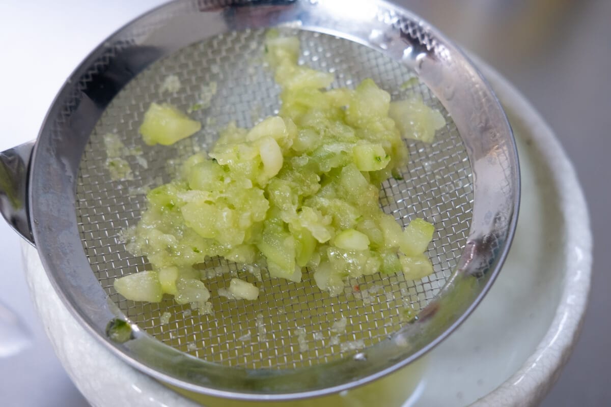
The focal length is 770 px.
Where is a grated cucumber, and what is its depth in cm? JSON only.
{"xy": [286, 191], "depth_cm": 12.5}
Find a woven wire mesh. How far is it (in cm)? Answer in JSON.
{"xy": [278, 302], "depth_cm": 13.0}
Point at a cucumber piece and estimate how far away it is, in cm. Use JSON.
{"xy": [167, 125], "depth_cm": 14.2}
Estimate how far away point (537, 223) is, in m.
0.14
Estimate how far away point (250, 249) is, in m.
0.13
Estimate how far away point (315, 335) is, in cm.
12.7
